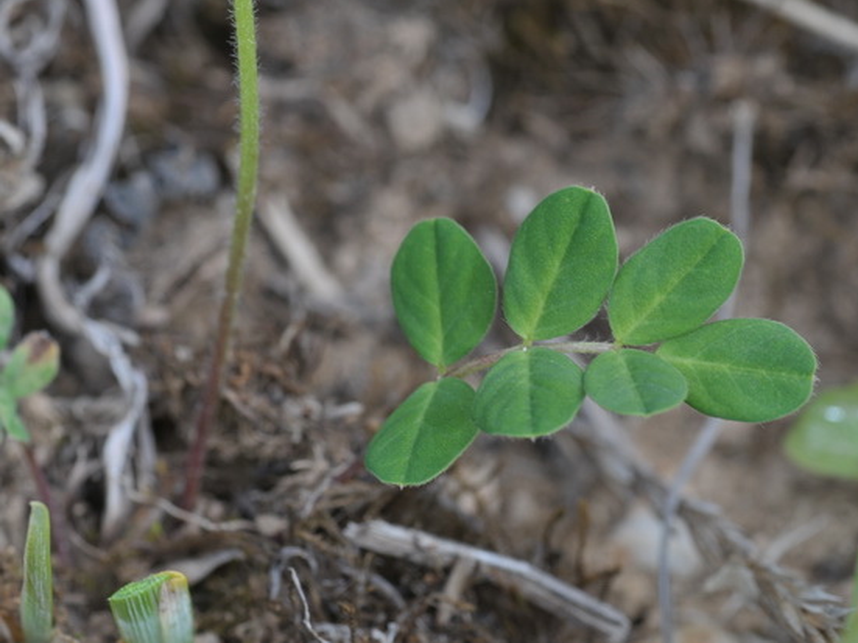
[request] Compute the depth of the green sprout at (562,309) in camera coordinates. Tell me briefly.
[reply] 13.1 cm from the camera.
